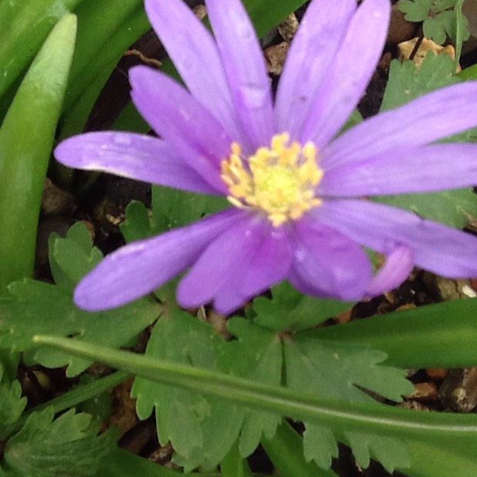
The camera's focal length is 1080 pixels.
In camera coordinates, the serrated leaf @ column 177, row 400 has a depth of 0.11 m.
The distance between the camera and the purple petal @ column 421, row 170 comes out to 0.10 m.
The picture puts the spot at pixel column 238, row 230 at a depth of 0.10 m.
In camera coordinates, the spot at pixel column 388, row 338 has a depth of 0.12 m.
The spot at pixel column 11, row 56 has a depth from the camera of 0.12 m.
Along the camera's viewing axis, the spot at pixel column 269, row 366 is 0.11 m out.
